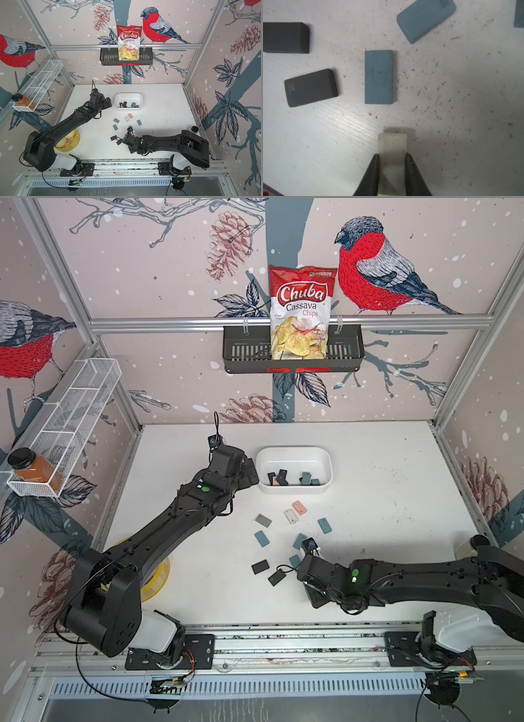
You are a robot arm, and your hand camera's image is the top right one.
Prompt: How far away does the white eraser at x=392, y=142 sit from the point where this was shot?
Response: roughly 93 millimeters

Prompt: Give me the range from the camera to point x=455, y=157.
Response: roughly 103 millimeters

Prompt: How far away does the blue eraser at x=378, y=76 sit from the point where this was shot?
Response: roughly 95 millimeters

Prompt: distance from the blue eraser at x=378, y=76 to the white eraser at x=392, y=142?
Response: roughly 54 millimeters

